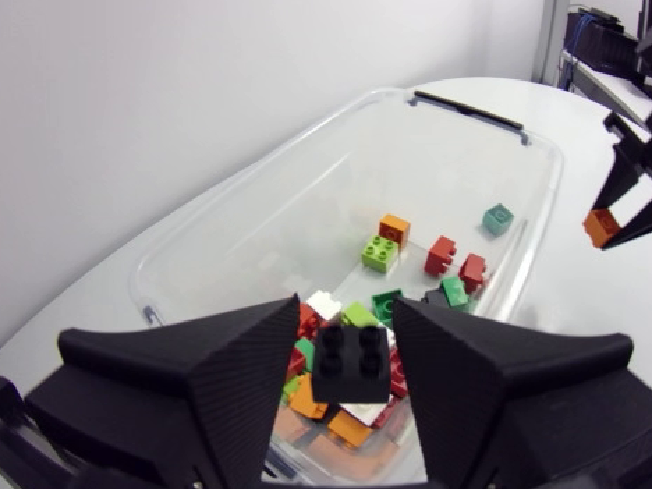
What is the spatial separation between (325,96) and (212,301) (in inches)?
18.51

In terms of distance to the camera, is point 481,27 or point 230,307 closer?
point 230,307

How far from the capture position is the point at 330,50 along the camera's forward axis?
0.49 m

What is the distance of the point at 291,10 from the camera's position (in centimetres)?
39.9

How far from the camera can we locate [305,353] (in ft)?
0.88

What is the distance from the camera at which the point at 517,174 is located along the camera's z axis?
236 mm

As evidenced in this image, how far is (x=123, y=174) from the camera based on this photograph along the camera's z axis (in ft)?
1.30

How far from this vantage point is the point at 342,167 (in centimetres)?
27.6

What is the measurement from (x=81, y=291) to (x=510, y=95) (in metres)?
0.97

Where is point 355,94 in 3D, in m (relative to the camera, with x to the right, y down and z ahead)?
(0.059, -0.309, 0.596)

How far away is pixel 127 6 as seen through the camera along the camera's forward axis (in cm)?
25.2

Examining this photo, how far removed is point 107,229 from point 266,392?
19.03 inches

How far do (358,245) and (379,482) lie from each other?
10.98 inches

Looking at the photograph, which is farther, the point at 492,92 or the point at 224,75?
the point at 492,92

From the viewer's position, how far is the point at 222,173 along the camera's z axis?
51.4cm

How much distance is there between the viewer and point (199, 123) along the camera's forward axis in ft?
1.42

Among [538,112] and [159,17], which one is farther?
[538,112]

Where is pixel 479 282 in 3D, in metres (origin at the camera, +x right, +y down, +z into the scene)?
(0.156, 0.041, 0.294)

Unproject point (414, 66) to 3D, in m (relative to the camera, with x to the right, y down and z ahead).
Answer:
(0.209, -0.425, 0.648)

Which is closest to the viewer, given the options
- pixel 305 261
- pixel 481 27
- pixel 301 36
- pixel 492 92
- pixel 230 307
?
pixel 230 307

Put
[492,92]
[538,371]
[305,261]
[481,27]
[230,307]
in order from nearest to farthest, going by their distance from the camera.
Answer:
[538,371], [230,307], [305,261], [492,92], [481,27]

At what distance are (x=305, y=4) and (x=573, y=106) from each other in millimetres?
689

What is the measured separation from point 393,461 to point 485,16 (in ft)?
3.52
